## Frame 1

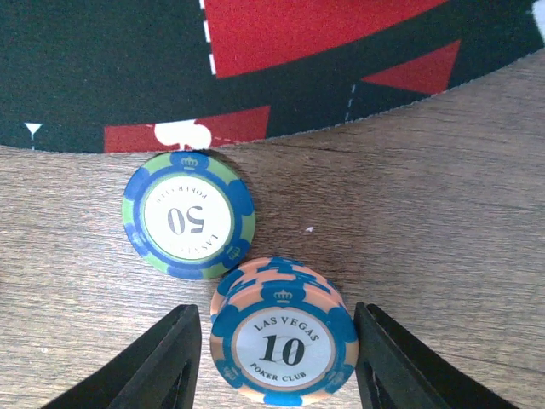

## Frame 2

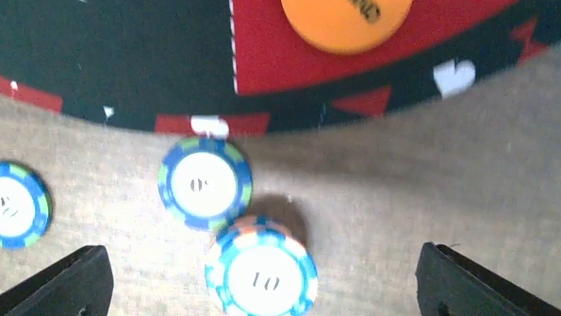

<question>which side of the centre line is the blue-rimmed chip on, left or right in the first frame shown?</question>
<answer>Left</answer>
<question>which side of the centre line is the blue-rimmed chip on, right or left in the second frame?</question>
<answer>Left</answer>
